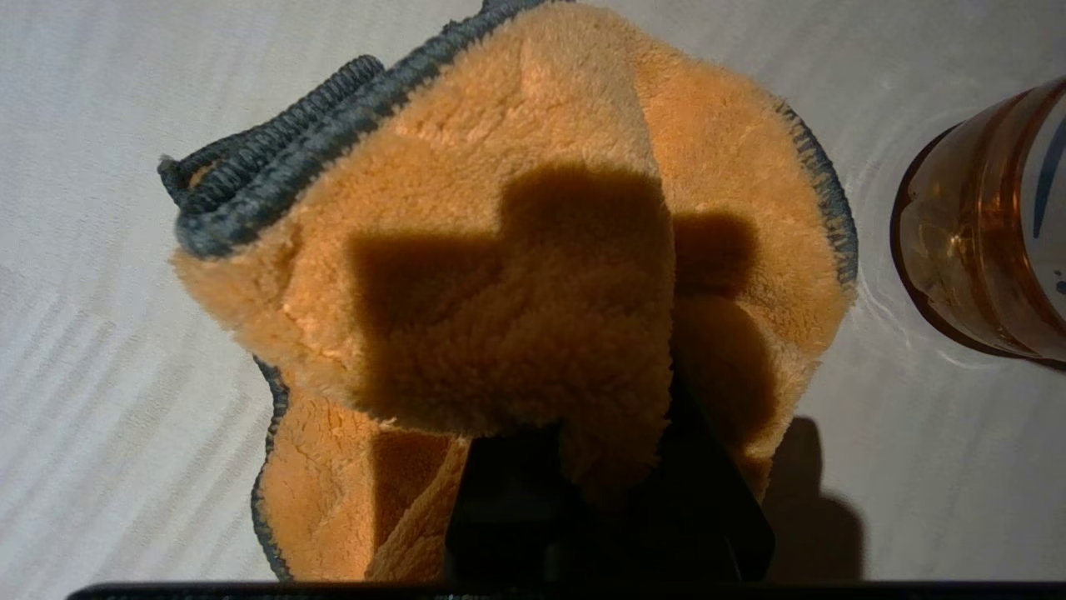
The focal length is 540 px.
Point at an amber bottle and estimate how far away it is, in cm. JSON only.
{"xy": [982, 226], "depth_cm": 12.0}
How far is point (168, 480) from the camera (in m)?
0.149
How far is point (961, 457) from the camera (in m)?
0.150
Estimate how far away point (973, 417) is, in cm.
15.0
